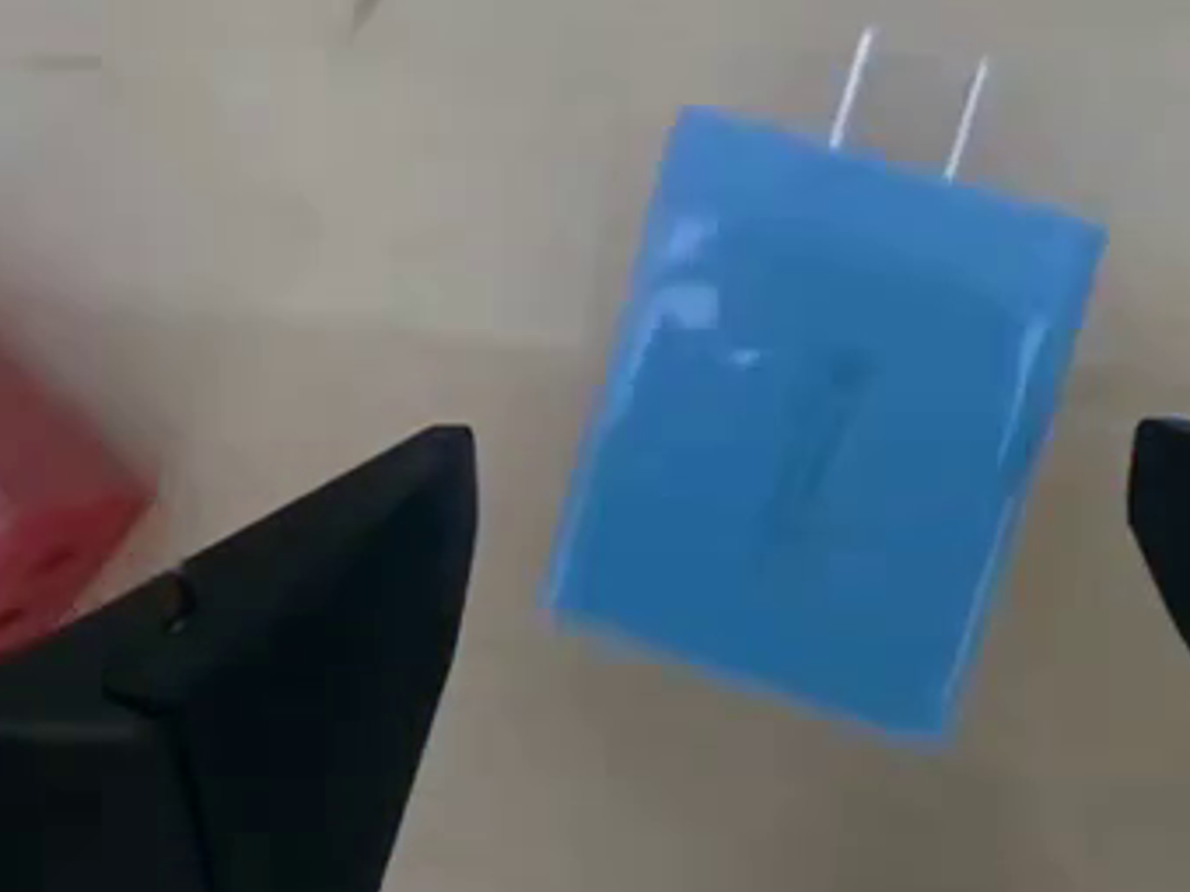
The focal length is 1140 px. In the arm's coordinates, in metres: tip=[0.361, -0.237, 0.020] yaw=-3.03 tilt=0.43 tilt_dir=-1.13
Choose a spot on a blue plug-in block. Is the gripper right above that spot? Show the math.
Blue plug-in block: pixel (824, 470)
Going straight down, the gripper lands at: (821, 474)
Gap right in the picture: about 0.000 m
Gap up in the picture: about 0.000 m
Picture right, in the arm's axes = (cos(yaw), sin(yaw)) = (cos(-3.03), sin(-3.03)) = (-0.994, -0.111)
Picture up, in the arm's axes = (-sin(yaw), cos(yaw)) = (0.111, -0.994)
Move = gap right * picture right + gap up * picture up = 0.000 * (-0.994, -0.111) + 0.000 * (0.111, -0.994) = (0.000, 0.000) m
Goal = tip + move = (0.361, -0.237) + (0.000, 0.000) = (0.361, -0.237) m
Length of the move = sqrt(0.000^2 + 0.000^2) = 0.000 m
Lined up (within 0.02 m)? 0.000 < 0.02, so yes
